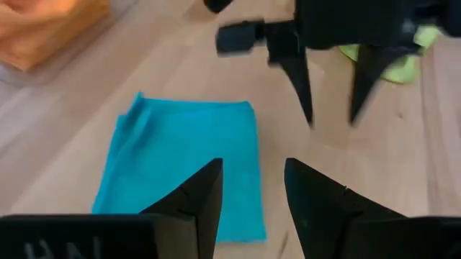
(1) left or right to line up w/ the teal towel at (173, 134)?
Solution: left
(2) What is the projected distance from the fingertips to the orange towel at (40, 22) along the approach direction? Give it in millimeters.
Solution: 185mm
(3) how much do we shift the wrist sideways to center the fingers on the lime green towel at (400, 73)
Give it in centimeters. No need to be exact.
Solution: right 24cm
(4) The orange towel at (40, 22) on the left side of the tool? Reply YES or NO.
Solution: YES
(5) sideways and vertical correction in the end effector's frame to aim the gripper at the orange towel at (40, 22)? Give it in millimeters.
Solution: left 224mm and up 82mm
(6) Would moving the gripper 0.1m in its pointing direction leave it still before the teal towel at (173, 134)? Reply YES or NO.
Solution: YES
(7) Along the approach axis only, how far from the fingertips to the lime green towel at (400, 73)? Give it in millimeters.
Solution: 253mm
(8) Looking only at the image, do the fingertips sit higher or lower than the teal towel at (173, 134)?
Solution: lower
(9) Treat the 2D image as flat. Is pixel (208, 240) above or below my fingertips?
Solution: below
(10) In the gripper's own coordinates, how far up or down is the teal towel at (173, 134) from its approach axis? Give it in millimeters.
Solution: down 36mm
